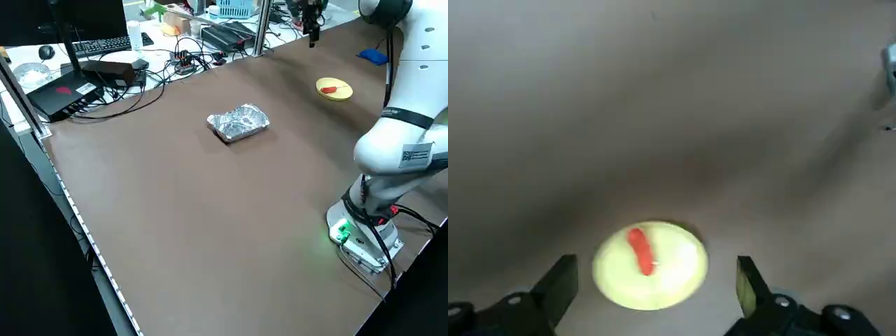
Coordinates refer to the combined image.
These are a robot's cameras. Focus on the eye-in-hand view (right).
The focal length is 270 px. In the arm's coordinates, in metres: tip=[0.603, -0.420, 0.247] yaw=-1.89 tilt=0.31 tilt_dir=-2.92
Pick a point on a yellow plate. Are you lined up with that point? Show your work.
Yellow plate: at (668, 276)
Spot straight below the gripper: (641, 142)
Offset right in the picture ≈ 0.035 m
Offset up in the picture ≈ -0.246 m
Picture right, in the arm's axes = (cos(yaw), sin(yaw)) = (cos(-1.89), sin(-1.89)) = (-0.314, -0.949)
Picture up, in the arm's axes = (-sin(yaw), cos(yaw)) = (0.949, -0.314)
Move = offset right × picture right + offset up × picture up = 0.035 × (-0.314, -0.949) + (-0.246) × (0.949, -0.314) = (-0.244, 0.044) m
New position = tip + move = (0.603, -0.420) + (-0.244, 0.044) = (0.359, -0.376) m
Length of the move = √((-0.244)² + 0.044²) = 0.248 m
Lined up (within 0.02 m)? 0.248 ≥ 0.02, so no
